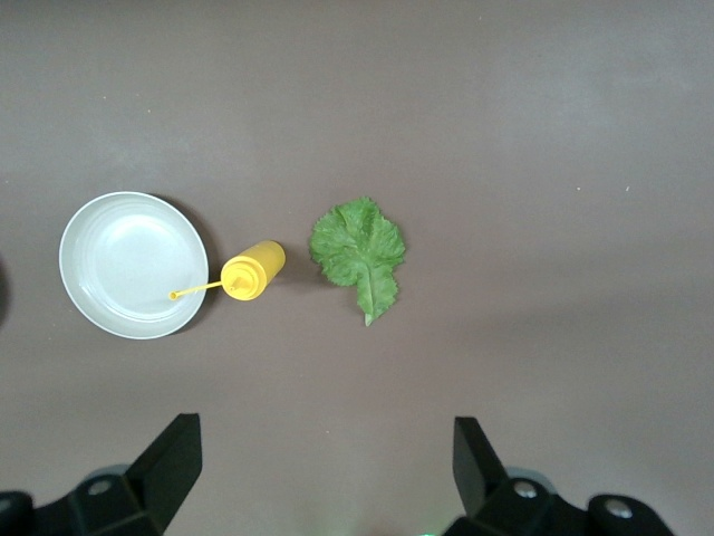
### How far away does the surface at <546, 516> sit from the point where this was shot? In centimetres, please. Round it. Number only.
10

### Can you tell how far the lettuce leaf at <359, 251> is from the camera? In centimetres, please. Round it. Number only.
57

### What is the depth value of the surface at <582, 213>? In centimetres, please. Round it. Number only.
57

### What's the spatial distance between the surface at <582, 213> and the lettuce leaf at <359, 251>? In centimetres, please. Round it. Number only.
30

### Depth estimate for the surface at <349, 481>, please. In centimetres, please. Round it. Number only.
65

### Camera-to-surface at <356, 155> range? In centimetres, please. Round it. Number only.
56

